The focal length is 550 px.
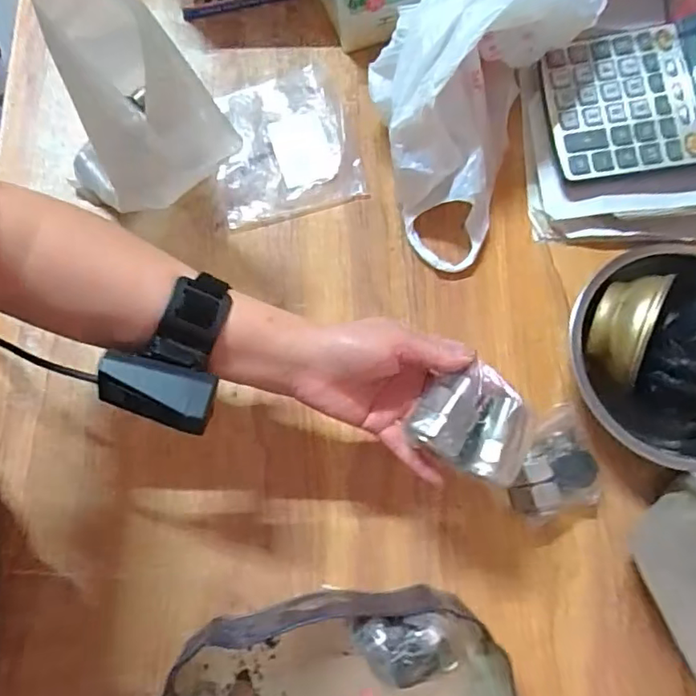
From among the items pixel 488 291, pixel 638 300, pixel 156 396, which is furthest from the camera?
pixel 488 291

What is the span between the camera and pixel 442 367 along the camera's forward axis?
361 millimetres

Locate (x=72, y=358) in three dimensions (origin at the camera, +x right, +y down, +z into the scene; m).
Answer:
(-0.249, 0.009, 0.476)

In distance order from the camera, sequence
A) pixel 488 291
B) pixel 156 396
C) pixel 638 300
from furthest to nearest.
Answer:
1. pixel 488 291
2. pixel 638 300
3. pixel 156 396

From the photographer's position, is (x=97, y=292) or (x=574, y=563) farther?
(x=574, y=563)

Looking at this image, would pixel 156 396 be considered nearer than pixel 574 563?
Yes

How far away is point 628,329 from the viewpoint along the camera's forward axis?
0.423 metres

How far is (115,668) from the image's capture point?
16.71 inches

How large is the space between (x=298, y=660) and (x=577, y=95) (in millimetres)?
534

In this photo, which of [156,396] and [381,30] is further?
[381,30]

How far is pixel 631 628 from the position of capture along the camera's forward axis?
459 millimetres

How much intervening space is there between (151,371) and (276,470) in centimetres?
18.4

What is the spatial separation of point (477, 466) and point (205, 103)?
298 millimetres

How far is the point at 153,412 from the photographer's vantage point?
0.318 m

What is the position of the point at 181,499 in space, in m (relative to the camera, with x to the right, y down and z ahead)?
(-0.140, 0.125, 0.452)

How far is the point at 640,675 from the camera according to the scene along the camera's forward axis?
1.494 feet

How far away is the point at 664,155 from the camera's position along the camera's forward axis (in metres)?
0.486

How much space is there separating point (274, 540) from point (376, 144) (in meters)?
0.371

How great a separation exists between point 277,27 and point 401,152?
221 mm

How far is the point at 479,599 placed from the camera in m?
0.454

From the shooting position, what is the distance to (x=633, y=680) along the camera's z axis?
45.5cm

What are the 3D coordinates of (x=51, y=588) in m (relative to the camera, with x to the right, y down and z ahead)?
(-0.239, 0.192, 0.432)

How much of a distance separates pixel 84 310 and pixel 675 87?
52.1 cm
